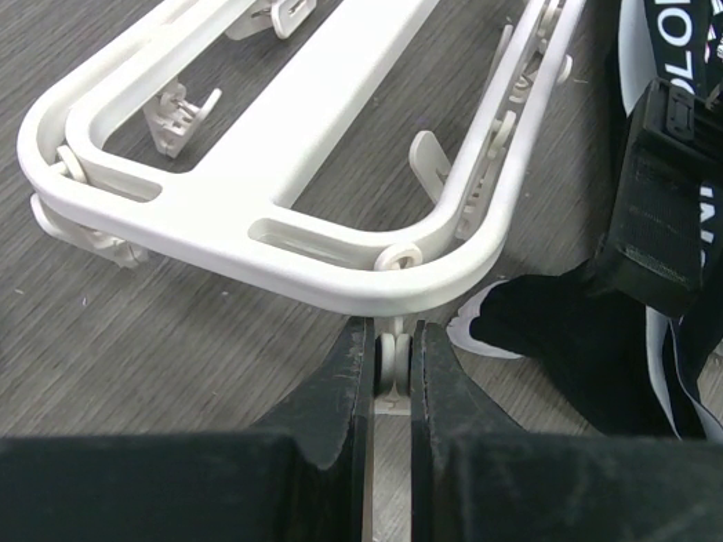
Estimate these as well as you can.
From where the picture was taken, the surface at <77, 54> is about 27.4 centimetres away.
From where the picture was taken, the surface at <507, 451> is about 3.3 centimetres away.
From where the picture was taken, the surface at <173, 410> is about 23.4 centimetres away.
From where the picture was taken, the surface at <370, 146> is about 27.9 centimetres away.
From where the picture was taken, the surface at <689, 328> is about 25.4 centimetres away.
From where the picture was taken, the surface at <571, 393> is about 24.1 centimetres away.
